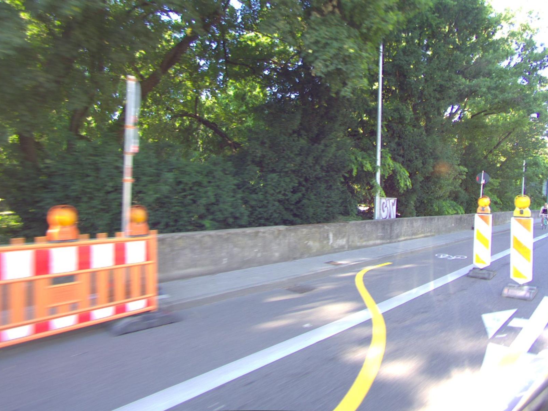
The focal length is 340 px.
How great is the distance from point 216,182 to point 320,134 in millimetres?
4699

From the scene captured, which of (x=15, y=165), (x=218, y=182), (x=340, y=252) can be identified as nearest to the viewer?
(x=15, y=165)

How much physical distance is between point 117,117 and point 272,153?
438cm

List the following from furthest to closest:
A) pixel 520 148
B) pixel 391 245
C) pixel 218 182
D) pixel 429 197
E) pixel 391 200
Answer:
pixel 520 148
pixel 429 197
pixel 391 200
pixel 391 245
pixel 218 182

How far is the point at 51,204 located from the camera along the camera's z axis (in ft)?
19.3

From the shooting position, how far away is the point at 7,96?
5628 millimetres

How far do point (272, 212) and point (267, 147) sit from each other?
1757mm

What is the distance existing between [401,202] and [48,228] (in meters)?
13.1

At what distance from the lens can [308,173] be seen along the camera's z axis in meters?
10.1

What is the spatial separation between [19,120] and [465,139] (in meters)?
22.9

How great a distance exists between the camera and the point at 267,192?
9365 mm

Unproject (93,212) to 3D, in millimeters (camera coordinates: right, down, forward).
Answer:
(-3313, 124, 6094)

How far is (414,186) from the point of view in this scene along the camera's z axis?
48.8ft

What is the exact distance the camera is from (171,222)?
25.1 feet

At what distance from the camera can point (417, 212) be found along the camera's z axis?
605 inches

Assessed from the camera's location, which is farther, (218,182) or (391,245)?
(391,245)

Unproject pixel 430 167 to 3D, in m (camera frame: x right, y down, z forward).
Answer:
(6.45, -1.51, 14.42)

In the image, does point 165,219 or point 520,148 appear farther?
point 520,148

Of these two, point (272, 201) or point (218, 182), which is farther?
point (272, 201)

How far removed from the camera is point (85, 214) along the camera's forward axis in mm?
6045

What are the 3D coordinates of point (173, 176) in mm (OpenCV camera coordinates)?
(-2071, -567, 6869)

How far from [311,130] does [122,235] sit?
6516 mm

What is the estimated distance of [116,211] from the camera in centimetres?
625
